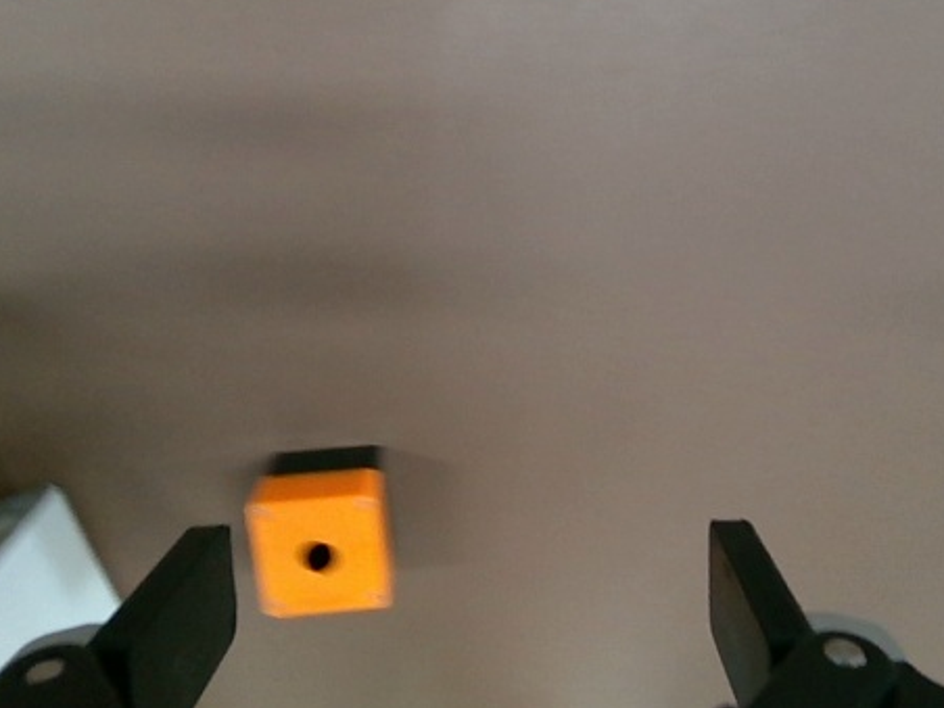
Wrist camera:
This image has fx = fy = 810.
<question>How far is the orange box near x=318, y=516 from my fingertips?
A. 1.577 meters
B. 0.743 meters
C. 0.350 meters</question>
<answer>C.</answer>
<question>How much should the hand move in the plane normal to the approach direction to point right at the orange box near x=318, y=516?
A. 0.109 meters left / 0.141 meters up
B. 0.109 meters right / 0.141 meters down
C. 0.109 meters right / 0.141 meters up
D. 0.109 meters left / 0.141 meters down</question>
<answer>D.</answer>
